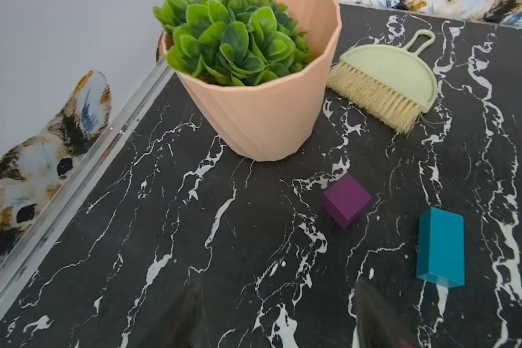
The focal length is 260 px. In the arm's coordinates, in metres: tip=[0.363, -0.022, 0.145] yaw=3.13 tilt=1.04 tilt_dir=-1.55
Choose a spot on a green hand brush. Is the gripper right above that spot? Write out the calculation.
Green hand brush: pixel (388, 81)
Where the gripper would land: (287, 314)
Offset right in the picture ~ 0.122 m
Offset up in the picture ~ 0.221 m
Picture right, in the arm's axes = (cos(yaw), sin(yaw)) = (cos(3.13), sin(3.13)) = (-1.000, 0.012)
Picture up, in the arm's axes = (-sin(yaw), cos(yaw)) = (-0.012, -1.000)
Move = offset right * picture right + offset up * picture up = 0.122 * (-1.000, 0.012) + 0.221 * (-0.012, -1.000) = (-0.125, -0.220) m
New position = tip + move = (0.363, -0.022) + (-0.125, -0.220) = (0.238, -0.242) m
Length of the move = sqrt((-0.125)**2 + (-0.220)**2) = 0.253 m
Lined up (within 0.02 m)? 0.253 >= 0.02, so no
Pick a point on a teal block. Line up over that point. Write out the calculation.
Teal block: pixel (439, 246)
Where the gripper would land: (287, 314)
Offset right in the picture ~ 0.119 m
Offset up in the picture ~ 0.040 m
Picture right, in the arm's axes = (cos(yaw), sin(yaw)) = (cos(3.13), sin(3.13)) = (-1.000, 0.012)
Picture up, in the arm's axes = (-sin(yaw), cos(yaw)) = (-0.012, -1.000)
Move = offset right * picture right + offset up * picture up = 0.119 * (-1.000, 0.012) + 0.040 * (-0.012, -1.000) = (-0.119, -0.039) m
New position = tip + move = (0.363, -0.022) + (-0.119, -0.039) = (0.244, -0.061) m
Length of the move = sqrt((-0.119)**2 + (-0.039)**2) = 0.125 m
Lined up before the move (within 0.02 m)? 0.125 >= 0.02, so no
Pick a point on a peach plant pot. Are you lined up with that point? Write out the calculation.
Peach plant pot: pixel (267, 113)
Where the gripper would land: (287, 314)
Offset right in the picture ~ -0.011 m
Offset up in the picture ~ 0.116 m
Picture right, in the arm's axes = (cos(yaw), sin(yaw)) = (cos(3.13), sin(3.13)) = (-1.000, 0.012)
Picture up, in the arm's axes = (-sin(yaw), cos(yaw)) = (-0.012, -1.000)
Move = offset right * picture right + offset up * picture up = -0.011 * (-1.000, 0.012) + 0.116 * (-0.012, -1.000) = (0.010, -0.116) m
New position = tip + move = (0.363, -0.022) + (0.010, -0.116) = (0.373, -0.138) m
Length of the move = sqrt(0.010**2 + (-0.116)**2) = 0.116 m
Lined up (within 0.02 m)? 0.116 >= 0.02, so no
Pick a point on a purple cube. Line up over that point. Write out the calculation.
Purple cube: pixel (347, 199)
Where the gripper would land: (287, 314)
Offset right in the picture ~ 0.052 m
Offset up in the picture ~ 0.077 m
Picture right, in the arm's axes = (cos(yaw), sin(yaw)) = (cos(3.13), sin(3.13)) = (-1.000, 0.012)
Picture up, in the arm's axes = (-sin(yaw), cos(yaw)) = (-0.012, -1.000)
Move = offset right * picture right + offset up * picture up = 0.052 * (-1.000, 0.012) + 0.077 * (-0.012, -1.000) = (-0.053, -0.076) m
New position = tip + move = (0.363, -0.022) + (-0.053, -0.076) = (0.310, -0.098) m
Length of the move = sqrt((-0.053)**2 + (-0.076)**2) = 0.093 m
Lined up before the move (within 0.02 m)? 0.093 >= 0.02, so no
